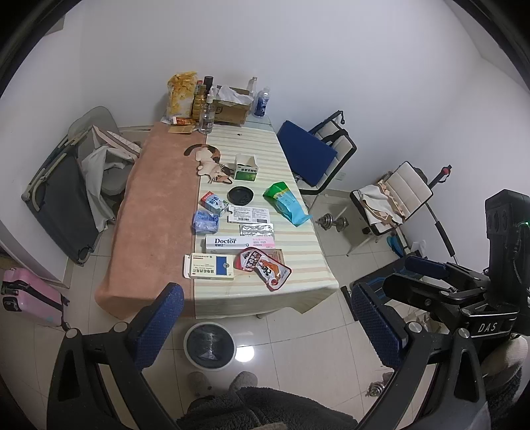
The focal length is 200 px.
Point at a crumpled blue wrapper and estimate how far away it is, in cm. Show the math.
Position in the image: (205, 222)
Edge pixels: (192, 222), (218, 222)
Size in pixels = 218 - 192 = 26 px
Physical size ≈ 8.2 cm
Distance = focal length × physical size / size in pixels = 200 × 8.2 / 26 = 63.1 cm
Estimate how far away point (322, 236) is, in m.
1.772
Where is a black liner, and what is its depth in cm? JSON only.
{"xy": [209, 344], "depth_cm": 96.5}
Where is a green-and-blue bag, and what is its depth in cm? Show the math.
Position in the image: (287, 203)
Edge pixels: (270, 185), (301, 224)
Size in pixels = √((301 - 270)² + (224 - 185)²) = 50 px
Physical size ≈ 18.8 cm
Distance = focal length × physical size / size in pixels = 200 × 18.8 / 50 = 75.2 cm
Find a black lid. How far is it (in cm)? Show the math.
Position in the image: (241, 194)
Edge pixels: (226, 195), (253, 195)
Size in pixels = 253 - 226 = 27 px
Physical size ≈ 10.1 cm
Distance = focal length × physical size / size in pixels = 200 × 10.1 / 27 = 74.8 cm
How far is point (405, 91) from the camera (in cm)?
105.9
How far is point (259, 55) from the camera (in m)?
0.884
